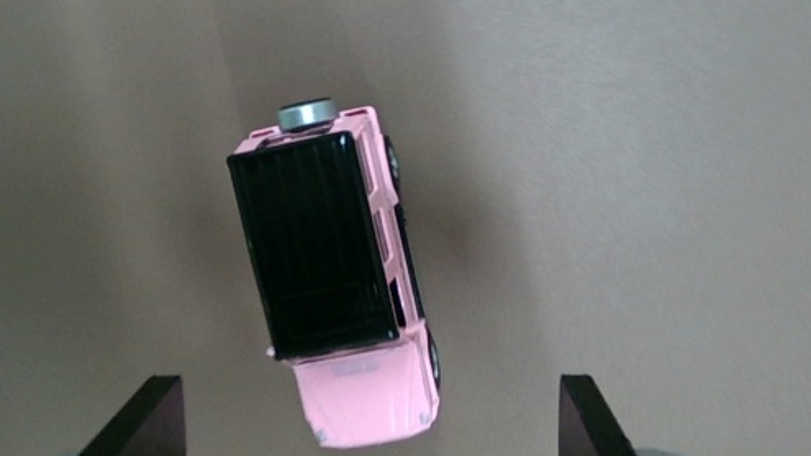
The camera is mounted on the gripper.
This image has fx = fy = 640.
What's the biggest dimension of the pink jeep toy (mm)?
=> 127
Let's figure out how wide the pink jeep toy is. [mm]
=> 55
